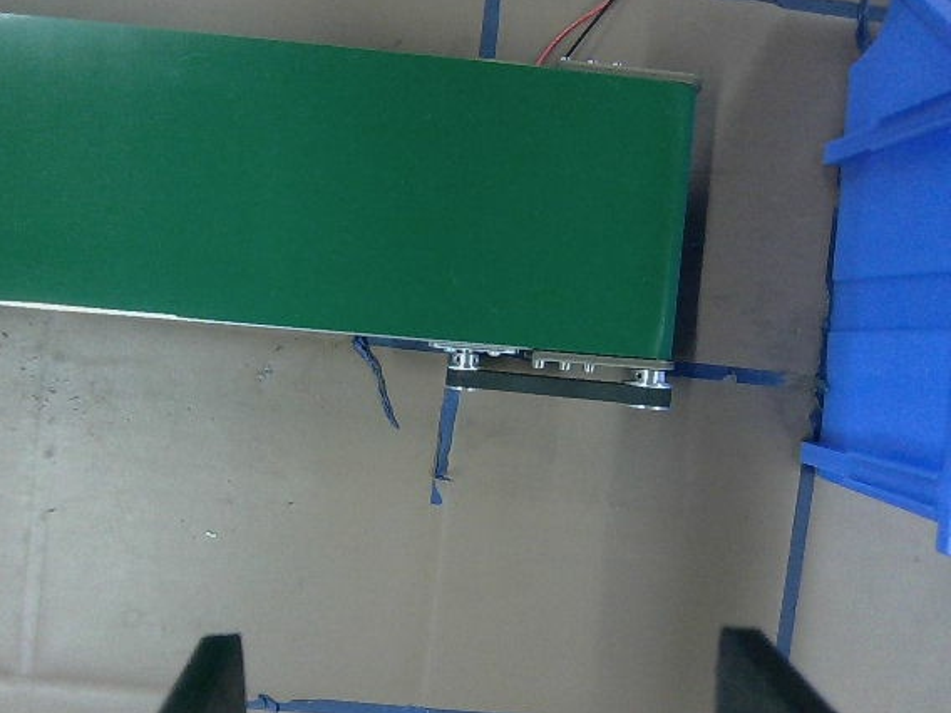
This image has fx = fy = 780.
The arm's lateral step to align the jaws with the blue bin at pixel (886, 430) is 24.6cm to the right.
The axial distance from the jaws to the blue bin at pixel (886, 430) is 27.2cm.
